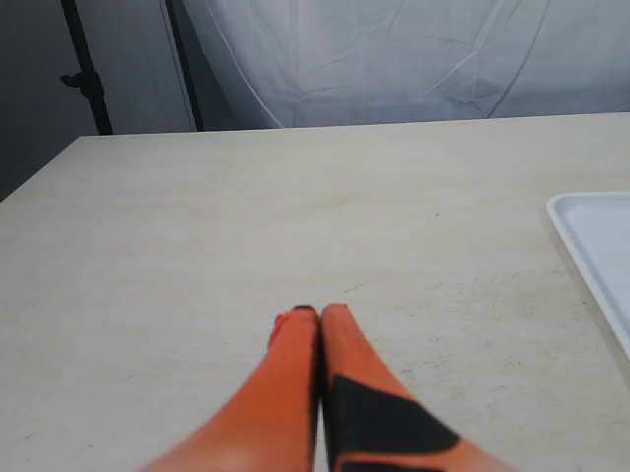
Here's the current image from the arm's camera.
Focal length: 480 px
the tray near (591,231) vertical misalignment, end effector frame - 10.1 cm down
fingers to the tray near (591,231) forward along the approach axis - 31.6 cm
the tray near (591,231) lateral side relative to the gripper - Right
